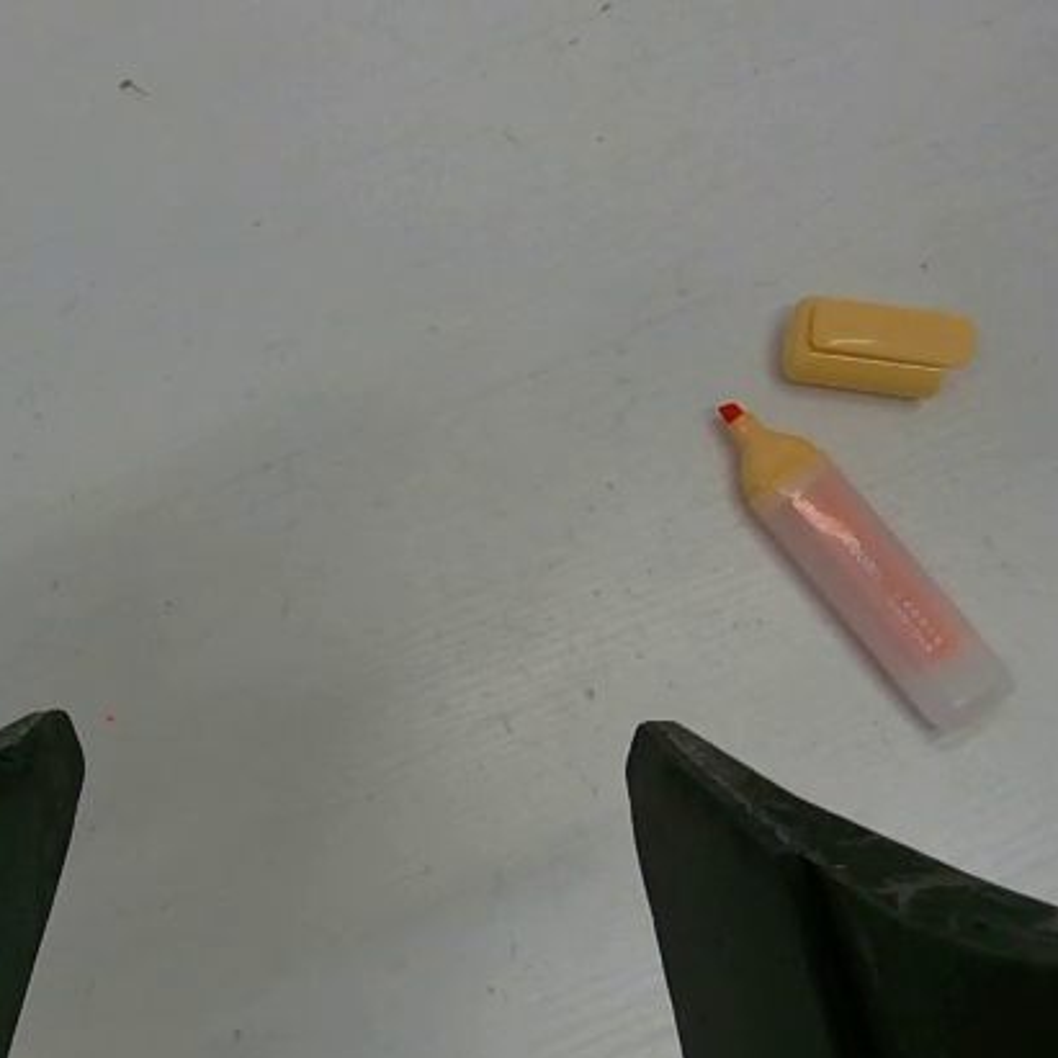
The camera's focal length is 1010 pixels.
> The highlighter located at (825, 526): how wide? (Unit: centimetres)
About 2.2cm.
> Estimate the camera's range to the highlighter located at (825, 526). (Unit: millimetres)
About 263mm.
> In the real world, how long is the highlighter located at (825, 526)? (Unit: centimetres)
About 10.2cm.
